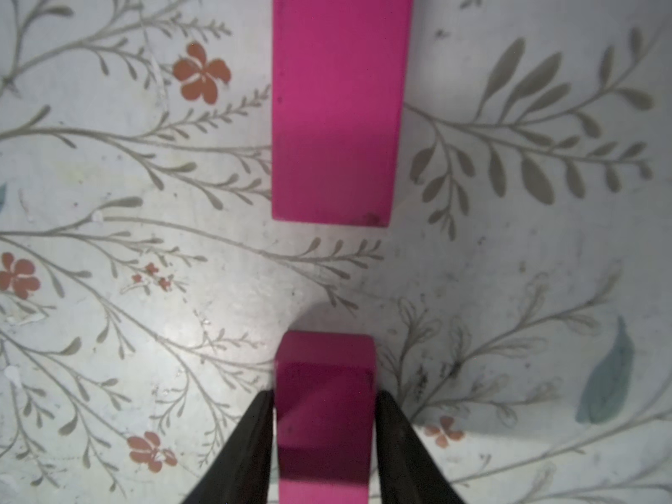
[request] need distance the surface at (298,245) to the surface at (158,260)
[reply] 1.8 inches.
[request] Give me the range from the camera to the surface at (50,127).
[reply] 3.1 inches.
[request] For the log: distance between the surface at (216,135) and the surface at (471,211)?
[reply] 2.9 inches.
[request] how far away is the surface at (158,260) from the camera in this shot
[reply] 3.5 inches.
